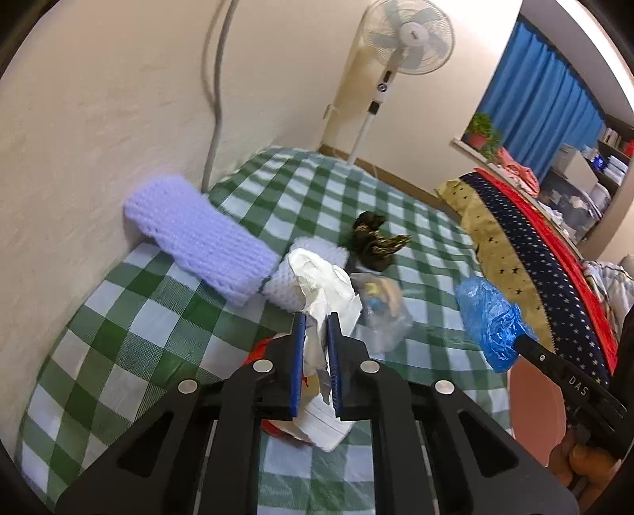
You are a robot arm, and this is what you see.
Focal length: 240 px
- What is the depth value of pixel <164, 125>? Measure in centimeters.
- Around 16.2 cm.
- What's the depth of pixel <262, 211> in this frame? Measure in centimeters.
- Approximately 28.8 cm.
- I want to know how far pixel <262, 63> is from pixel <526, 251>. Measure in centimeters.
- That's roughly 72.7 cm.
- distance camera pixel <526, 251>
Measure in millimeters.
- About 482 mm.
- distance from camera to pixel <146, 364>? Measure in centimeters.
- I'd estimate 12.0 cm.
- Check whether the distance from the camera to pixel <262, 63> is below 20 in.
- yes
